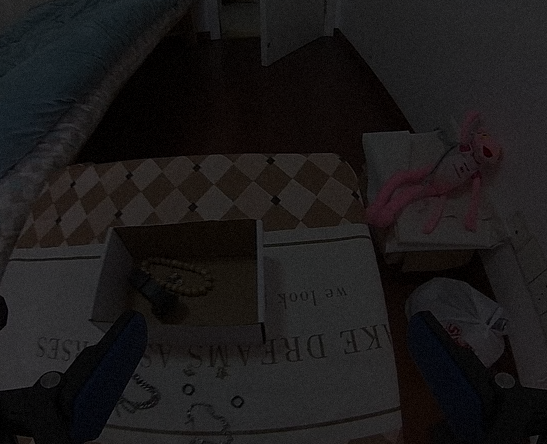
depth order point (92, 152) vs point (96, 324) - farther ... Point (92, 152).
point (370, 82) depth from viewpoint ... 5.2ft.
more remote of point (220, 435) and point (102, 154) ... Point (102, 154).
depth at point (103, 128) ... 4.5ft.
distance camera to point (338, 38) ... 6.7ft.
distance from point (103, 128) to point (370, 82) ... 4.8ft.
